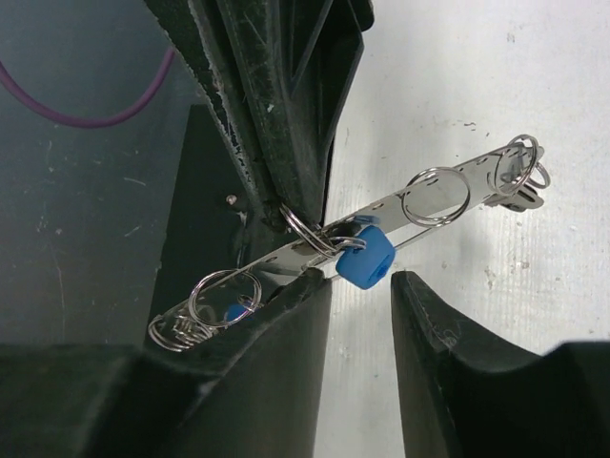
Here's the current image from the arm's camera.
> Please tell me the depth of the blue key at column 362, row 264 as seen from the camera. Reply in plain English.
The distance between the lens and the blue key at column 362, row 264 is 136 millimeters.
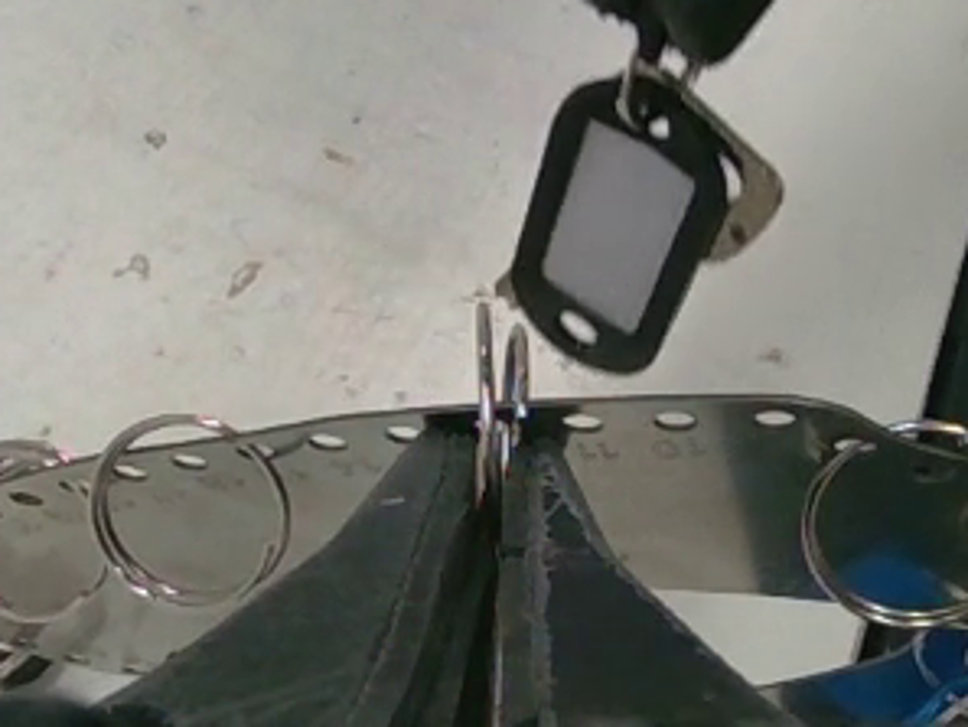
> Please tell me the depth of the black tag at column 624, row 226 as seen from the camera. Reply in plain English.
The distance between the lens and the black tag at column 624, row 226 is 156 millimeters.
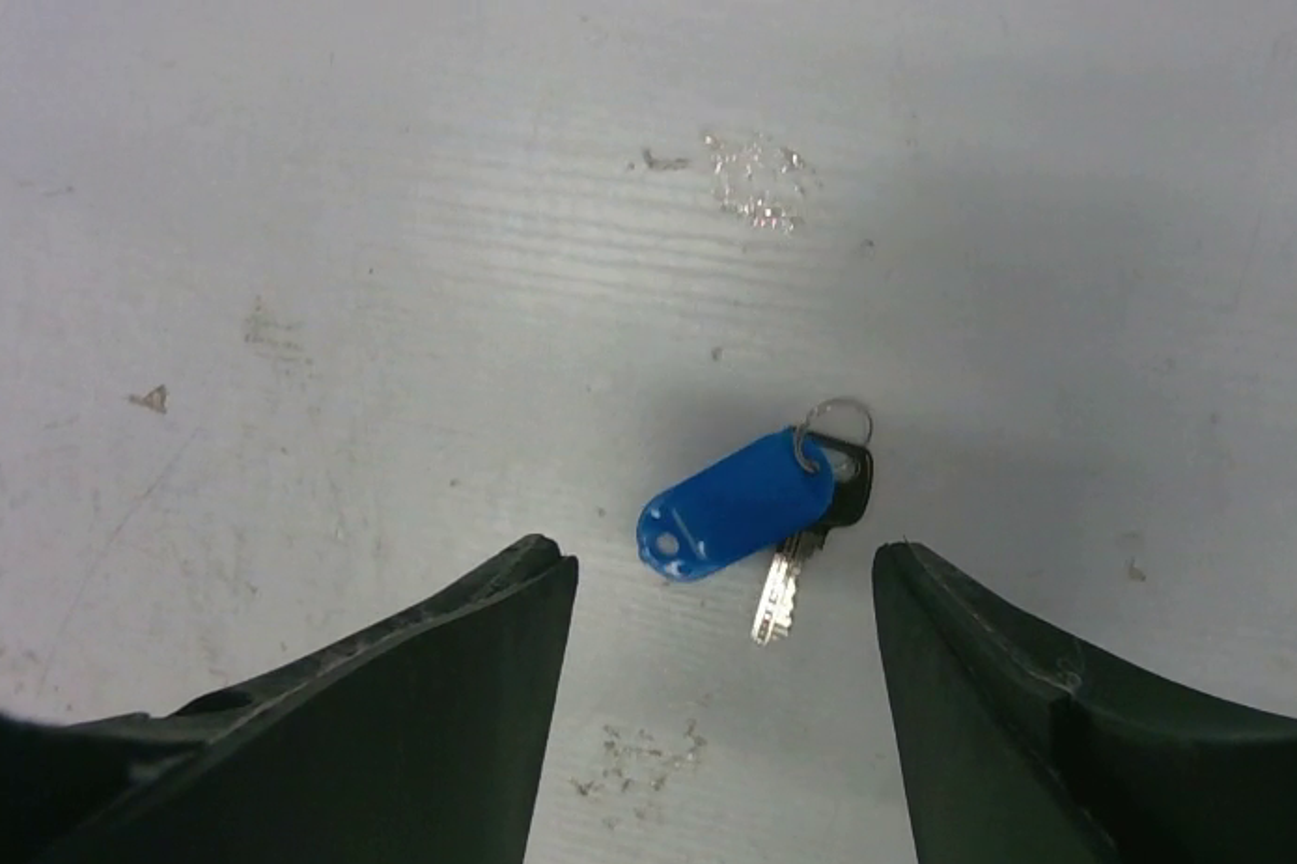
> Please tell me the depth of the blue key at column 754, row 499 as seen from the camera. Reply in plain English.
The distance between the lens and the blue key at column 754, row 499 is 179 millimeters.
